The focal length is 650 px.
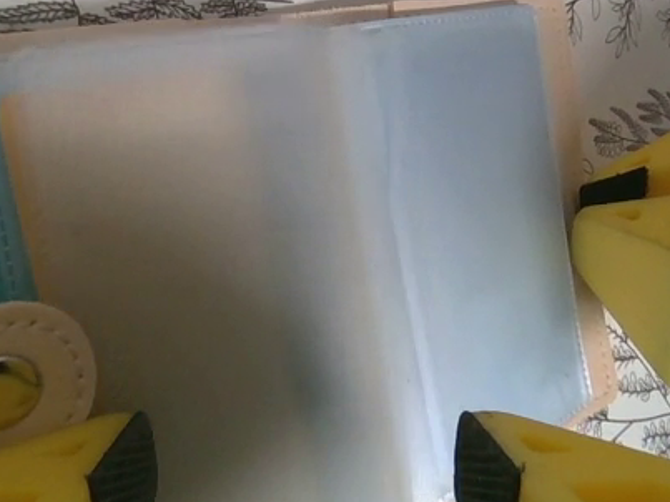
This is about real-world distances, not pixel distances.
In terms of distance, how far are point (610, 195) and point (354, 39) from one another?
0.079m

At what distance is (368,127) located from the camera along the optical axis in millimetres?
121

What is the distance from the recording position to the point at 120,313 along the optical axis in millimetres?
97

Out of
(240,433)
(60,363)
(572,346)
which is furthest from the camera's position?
(572,346)

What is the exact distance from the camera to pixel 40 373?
85 mm

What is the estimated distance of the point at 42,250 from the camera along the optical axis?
91mm

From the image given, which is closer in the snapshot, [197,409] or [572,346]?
[197,409]

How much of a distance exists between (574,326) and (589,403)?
23 mm

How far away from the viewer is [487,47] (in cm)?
14.0

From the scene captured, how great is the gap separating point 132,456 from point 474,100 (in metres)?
0.097

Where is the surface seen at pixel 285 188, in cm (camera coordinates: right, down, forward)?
(-0.9, -1.1, 11.0)

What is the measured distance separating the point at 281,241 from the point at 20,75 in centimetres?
4.8

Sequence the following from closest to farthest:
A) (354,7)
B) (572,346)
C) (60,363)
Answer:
1. (60,363)
2. (354,7)
3. (572,346)

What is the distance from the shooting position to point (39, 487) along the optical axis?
70 millimetres

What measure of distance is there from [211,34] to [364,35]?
3.2cm

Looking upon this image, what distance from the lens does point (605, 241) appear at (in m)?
0.146

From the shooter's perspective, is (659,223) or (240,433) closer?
(240,433)

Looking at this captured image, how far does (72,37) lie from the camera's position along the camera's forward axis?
9.6cm

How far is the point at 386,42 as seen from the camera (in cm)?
12.3

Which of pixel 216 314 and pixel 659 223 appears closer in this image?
pixel 216 314

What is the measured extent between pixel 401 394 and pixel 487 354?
0.085 feet

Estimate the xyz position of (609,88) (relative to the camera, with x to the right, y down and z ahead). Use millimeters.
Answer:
(74, -44, 176)

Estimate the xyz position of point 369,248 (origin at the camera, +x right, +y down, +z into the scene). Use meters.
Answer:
(0.006, -0.001, 0.122)
